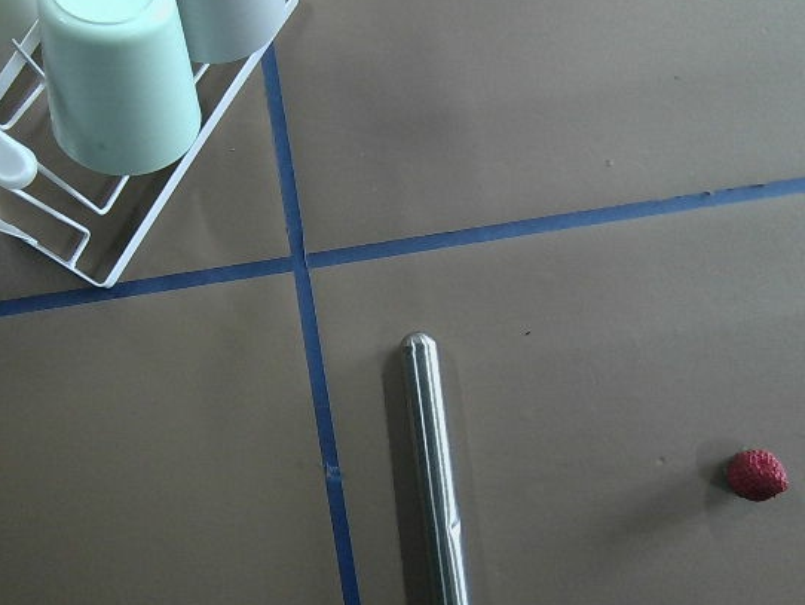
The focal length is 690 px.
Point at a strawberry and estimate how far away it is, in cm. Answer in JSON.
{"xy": [756, 476], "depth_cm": 40.5}
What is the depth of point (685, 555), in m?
0.428
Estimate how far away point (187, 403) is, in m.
0.433
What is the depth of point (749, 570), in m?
0.427
